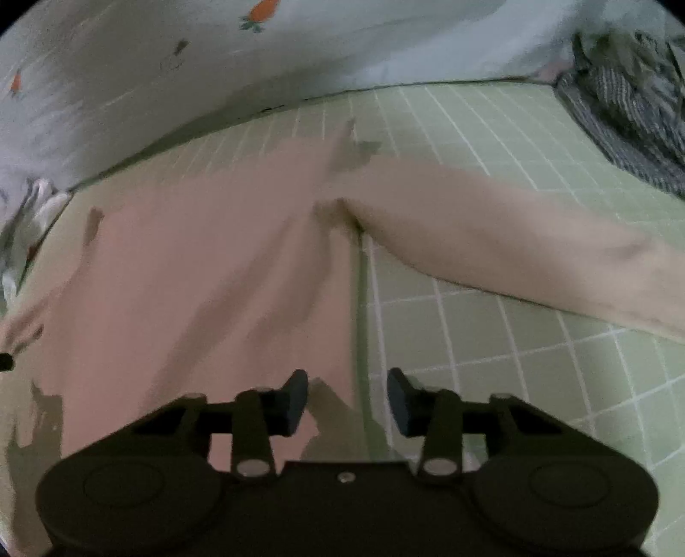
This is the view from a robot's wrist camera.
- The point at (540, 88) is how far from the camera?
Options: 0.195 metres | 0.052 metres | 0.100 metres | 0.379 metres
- 0.379 metres
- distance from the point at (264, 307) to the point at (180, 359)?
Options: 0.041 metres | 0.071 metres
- 0.071 metres
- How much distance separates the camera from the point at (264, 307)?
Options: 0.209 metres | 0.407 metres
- 0.209 metres
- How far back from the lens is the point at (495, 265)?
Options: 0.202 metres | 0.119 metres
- 0.202 metres
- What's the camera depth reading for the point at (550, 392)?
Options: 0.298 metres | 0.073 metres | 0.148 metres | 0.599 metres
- 0.148 metres
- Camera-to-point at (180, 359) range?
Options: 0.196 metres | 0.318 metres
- 0.196 metres
